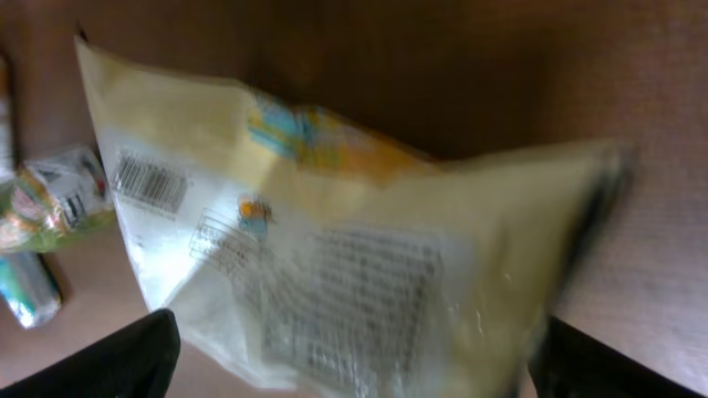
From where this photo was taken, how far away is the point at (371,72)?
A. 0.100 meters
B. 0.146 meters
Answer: B
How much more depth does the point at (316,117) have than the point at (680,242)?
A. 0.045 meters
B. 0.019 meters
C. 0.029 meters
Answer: A
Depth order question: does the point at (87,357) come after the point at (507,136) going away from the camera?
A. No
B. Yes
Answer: A
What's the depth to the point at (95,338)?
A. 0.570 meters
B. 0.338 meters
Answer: B
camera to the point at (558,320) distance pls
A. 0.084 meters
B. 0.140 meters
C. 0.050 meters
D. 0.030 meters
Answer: A
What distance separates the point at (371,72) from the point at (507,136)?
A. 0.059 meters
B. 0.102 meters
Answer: A
